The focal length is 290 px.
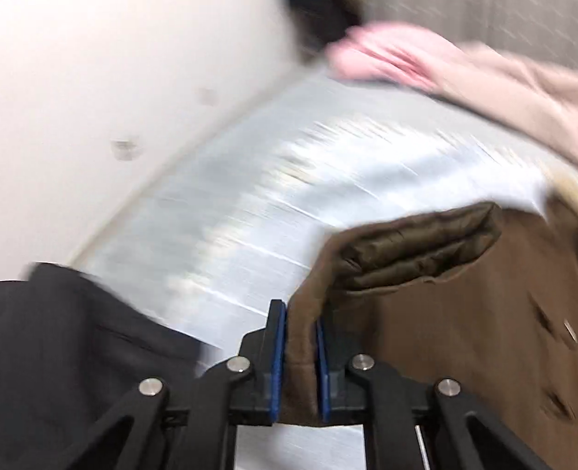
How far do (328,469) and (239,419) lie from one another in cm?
16.9

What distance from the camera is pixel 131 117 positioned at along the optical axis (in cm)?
97.5

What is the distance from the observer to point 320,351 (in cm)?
8.7

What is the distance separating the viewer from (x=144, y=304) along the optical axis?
0.280m

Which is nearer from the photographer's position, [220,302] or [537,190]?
[220,302]

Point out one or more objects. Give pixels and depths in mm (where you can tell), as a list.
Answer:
- coat (471, 340)
- light bed sheet (240, 201): 379 mm

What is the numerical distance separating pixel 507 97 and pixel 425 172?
0.486 metres

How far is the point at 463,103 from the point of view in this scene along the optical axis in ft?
1.979

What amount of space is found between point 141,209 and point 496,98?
86.4 centimetres

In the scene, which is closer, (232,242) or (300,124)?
(232,242)

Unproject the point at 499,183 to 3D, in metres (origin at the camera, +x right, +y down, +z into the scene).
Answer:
(0.354, -0.089, 0.379)

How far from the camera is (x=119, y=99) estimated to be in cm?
88.8

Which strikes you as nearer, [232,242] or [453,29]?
[232,242]

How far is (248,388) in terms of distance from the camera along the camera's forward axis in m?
0.070

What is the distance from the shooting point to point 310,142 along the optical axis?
0.475m

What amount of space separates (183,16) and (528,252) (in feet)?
4.778

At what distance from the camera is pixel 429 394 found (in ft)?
0.210

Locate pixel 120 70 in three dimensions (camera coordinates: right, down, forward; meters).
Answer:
(-0.667, -0.644, 0.832)
